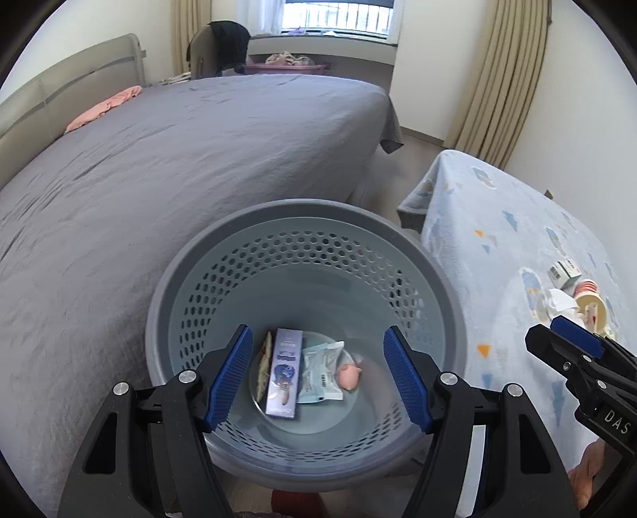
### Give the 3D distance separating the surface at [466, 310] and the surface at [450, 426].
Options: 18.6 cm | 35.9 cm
18.6 cm

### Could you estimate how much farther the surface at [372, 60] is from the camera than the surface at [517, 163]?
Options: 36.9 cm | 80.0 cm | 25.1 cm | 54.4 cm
25.1 cm

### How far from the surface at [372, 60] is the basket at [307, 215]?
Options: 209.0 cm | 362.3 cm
209.0 cm

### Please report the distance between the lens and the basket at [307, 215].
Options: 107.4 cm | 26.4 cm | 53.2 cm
26.4 cm

